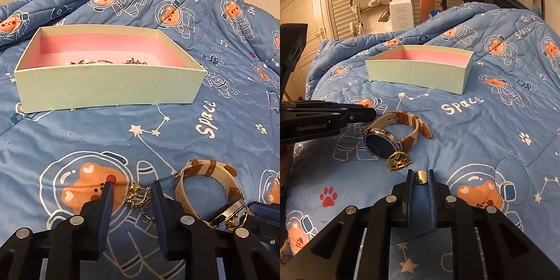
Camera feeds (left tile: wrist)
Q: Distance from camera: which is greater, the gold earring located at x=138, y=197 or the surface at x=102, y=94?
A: The surface at x=102, y=94.
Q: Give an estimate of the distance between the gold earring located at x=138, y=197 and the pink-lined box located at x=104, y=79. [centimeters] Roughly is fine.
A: 11 centimeters.
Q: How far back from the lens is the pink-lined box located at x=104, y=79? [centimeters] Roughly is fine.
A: 16 centimeters.
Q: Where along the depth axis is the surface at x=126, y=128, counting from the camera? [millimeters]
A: 168 millimeters.
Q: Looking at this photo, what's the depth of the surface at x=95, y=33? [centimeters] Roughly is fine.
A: 25 centimeters.
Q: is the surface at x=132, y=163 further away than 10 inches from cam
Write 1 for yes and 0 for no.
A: 0
